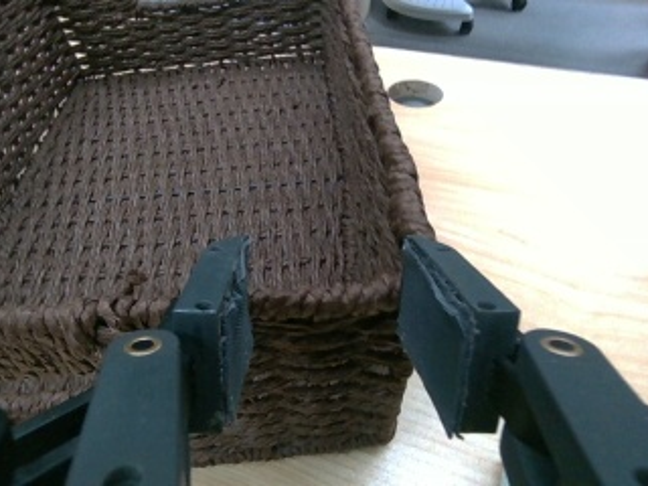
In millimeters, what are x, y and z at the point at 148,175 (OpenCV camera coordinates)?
(-129, -50, 315)

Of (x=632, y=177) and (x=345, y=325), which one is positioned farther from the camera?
(x=632, y=177)

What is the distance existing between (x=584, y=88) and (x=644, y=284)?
0.23m

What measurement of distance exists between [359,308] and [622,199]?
0.28 metres

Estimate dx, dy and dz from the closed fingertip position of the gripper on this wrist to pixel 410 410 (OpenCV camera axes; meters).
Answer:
(0.041, 0.074, 0.103)

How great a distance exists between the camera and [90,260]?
0.26m

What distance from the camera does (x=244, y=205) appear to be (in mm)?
293

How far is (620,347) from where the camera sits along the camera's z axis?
0.24 m

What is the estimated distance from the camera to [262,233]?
10.90 inches

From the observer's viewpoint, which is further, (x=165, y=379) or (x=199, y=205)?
(x=199, y=205)

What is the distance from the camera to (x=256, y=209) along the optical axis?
29.1 centimetres

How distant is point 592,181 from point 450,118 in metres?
0.12

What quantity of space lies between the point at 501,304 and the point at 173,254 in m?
0.23

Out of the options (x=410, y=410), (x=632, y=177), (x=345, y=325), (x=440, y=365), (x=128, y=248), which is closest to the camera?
(x=440, y=365)

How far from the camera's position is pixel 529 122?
379mm

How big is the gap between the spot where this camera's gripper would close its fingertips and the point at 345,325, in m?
0.02

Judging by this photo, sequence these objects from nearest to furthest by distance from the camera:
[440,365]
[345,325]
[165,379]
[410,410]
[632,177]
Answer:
[165,379] < [440,365] < [345,325] < [410,410] < [632,177]

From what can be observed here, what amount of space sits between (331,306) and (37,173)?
0.31 m

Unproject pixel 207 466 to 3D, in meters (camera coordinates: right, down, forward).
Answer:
(-0.053, 0.102, 0.196)

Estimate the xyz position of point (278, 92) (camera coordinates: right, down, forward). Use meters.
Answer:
(-0.040, -0.132, 0.382)

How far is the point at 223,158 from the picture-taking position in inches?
12.85

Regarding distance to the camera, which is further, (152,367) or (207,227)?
(207,227)

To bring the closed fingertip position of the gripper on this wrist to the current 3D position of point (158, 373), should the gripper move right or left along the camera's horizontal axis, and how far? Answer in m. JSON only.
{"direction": "left", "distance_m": 0.023}

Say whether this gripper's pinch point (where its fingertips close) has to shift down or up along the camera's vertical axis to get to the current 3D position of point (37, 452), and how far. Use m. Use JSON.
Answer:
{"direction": "down", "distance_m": 0.023}

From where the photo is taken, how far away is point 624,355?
0.24 meters

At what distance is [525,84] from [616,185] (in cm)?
14.5

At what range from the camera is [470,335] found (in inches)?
2.87
